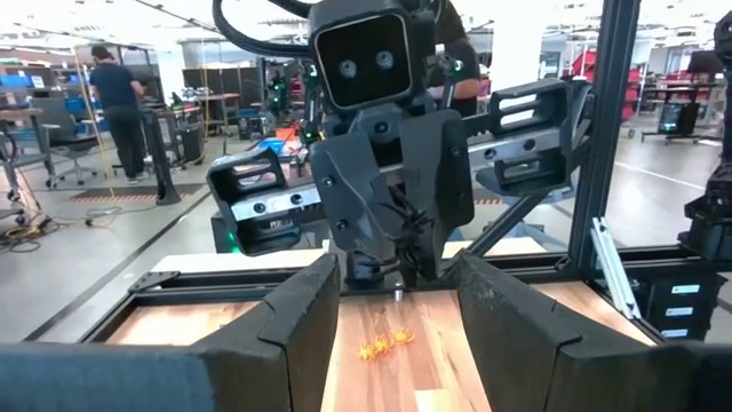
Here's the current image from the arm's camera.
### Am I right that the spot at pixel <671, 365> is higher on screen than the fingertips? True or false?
False.

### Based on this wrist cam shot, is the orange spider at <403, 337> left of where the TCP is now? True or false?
False.

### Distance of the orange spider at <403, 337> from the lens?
49.4cm.

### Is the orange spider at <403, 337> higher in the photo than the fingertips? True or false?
False.

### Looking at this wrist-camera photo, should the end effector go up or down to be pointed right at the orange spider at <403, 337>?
Down.

